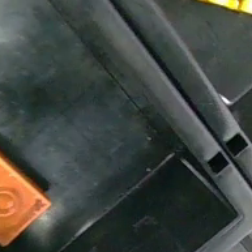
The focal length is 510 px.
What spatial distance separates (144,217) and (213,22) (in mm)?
98

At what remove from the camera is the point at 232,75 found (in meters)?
0.259

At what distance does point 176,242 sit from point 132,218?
1.61 inches

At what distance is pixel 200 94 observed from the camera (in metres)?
0.176

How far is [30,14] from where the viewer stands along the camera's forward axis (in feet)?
0.754

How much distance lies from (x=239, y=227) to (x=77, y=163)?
0.303 ft

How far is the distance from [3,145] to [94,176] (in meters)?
0.048

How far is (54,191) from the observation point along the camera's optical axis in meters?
0.255

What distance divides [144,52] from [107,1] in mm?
19

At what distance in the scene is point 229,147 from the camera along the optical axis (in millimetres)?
189

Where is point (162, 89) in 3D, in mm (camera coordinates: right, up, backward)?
(12, 12, -172)

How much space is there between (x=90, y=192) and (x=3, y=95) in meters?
0.065

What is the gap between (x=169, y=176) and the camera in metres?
0.252

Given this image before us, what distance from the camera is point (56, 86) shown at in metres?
0.241

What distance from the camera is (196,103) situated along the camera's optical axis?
0.578 ft

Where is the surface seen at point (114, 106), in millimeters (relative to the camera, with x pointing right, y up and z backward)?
(-6, 9, -251)

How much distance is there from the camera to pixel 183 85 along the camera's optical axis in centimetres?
17.3

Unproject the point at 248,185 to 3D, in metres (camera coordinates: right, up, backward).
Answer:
(0.047, -0.023, -0.192)
